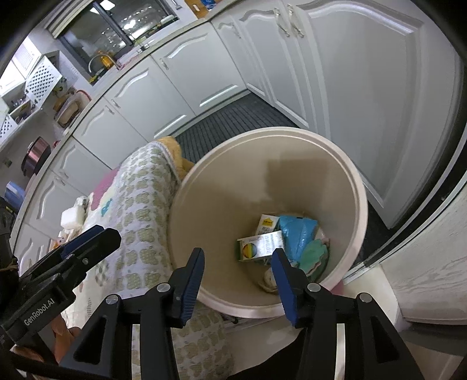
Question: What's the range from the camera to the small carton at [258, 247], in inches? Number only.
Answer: 15.3

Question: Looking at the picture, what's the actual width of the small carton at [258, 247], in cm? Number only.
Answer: 6.0

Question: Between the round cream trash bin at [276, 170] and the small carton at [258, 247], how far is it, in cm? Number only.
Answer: 17.0

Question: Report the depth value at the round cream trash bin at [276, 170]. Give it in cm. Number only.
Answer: 32.4

